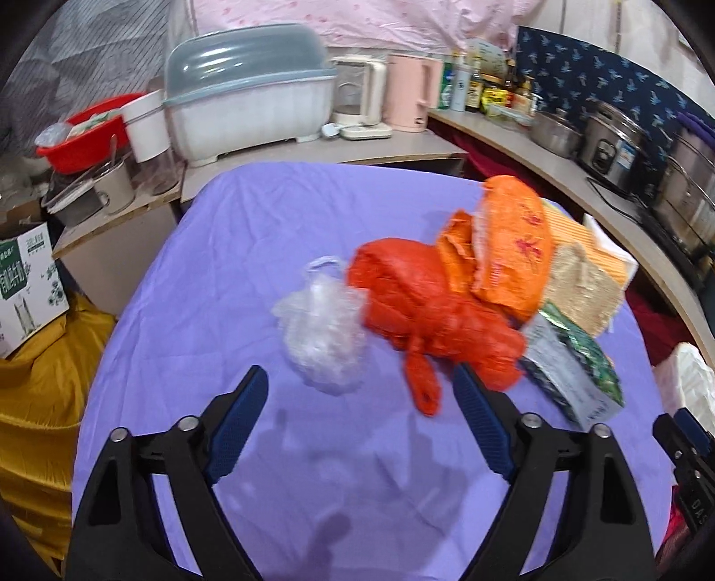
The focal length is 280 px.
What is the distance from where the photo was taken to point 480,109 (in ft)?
2.696

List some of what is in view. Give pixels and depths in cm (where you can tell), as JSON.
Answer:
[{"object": "carton box", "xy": [31, 277]}, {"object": "purple-covered table", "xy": [215, 277], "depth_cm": 24.8}, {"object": "red basin", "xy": [85, 134]}, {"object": "red plastic bag", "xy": [425, 304], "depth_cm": 19.3}, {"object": "dish-rack box", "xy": [250, 103], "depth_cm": 43.5}, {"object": "crumpled clear plastic bag", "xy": [322, 340]}]

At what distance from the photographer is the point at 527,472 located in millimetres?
48

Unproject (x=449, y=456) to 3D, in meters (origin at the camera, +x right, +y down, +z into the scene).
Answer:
(0.063, 0.116, 0.160)

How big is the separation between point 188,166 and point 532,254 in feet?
2.190

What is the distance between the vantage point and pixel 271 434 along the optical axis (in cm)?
16.3

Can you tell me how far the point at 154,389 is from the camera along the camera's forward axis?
16.8 cm

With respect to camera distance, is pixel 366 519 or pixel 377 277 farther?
pixel 377 277

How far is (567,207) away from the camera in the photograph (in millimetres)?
492

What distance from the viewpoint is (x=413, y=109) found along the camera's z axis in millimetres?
652

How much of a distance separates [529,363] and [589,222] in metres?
0.192

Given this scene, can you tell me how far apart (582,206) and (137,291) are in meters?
0.771

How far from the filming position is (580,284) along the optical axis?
0.692 ft

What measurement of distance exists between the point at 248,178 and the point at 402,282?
0.324 meters

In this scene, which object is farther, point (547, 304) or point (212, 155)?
point (212, 155)

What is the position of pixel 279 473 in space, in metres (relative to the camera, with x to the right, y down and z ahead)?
(-0.052, 0.120, 0.145)

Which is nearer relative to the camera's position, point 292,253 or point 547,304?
point 547,304

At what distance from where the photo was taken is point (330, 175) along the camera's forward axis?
15.61 inches
